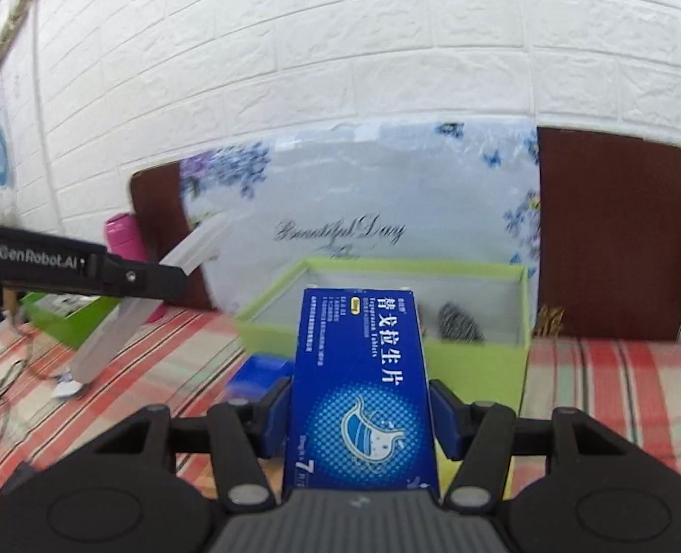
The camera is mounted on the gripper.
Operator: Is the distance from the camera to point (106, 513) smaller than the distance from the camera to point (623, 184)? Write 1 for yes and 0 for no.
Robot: 1
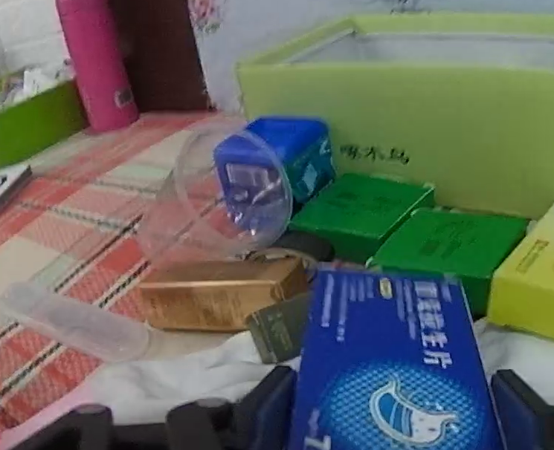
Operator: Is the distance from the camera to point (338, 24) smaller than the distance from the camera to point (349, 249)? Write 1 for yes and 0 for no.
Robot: 0
